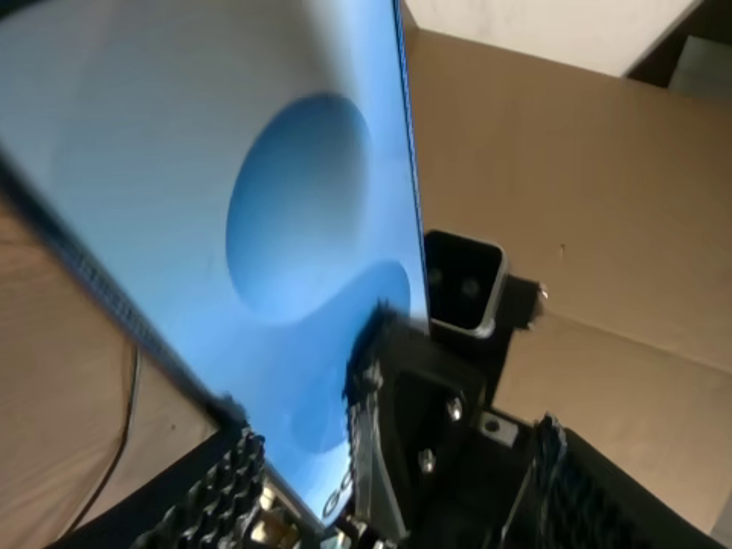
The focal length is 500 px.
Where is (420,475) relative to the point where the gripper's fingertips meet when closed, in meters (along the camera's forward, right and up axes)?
(0.065, 0.011, -0.032)

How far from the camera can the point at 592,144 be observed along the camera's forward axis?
2.600ft

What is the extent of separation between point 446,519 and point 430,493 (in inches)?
0.40

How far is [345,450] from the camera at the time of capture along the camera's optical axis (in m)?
0.148

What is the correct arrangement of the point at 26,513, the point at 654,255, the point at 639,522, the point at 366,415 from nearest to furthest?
the point at 639,522 → the point at 366,415 → the point at 26,513 → the point at 654,255

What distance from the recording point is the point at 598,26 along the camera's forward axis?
669 mm

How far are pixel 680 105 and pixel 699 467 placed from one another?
603 millimetres

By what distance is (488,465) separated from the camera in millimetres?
183

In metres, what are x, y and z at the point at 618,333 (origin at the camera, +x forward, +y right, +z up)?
(0.811, 0.430, -0.100)

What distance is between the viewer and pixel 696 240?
759 mm

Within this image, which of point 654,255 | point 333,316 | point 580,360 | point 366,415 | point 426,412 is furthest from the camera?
point 580,360

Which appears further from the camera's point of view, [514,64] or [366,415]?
[514,64]

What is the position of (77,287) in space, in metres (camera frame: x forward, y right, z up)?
(0.327, -0.182, -0.008)

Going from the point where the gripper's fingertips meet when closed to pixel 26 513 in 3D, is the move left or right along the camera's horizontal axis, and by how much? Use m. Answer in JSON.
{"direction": "left", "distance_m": 0.236}

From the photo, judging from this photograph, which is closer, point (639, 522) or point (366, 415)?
point (639, 522)

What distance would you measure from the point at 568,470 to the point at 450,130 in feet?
2.800

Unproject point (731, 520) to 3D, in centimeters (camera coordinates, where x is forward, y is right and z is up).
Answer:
(254.7, 200.7, -135.6)

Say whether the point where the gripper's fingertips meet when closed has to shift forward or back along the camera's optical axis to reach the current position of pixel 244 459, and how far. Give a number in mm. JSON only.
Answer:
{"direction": "back", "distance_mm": 17}

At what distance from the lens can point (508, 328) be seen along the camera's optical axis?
0.223 m

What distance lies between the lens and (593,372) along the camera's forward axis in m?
0.831

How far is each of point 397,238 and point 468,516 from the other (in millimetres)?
103

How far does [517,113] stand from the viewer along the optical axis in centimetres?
82.7

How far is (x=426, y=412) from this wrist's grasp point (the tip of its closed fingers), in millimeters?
73

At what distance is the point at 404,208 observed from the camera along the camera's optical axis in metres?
0.127

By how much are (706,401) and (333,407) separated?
0.888 meters

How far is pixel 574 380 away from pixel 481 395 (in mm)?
749

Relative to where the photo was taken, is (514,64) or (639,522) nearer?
(639,522)
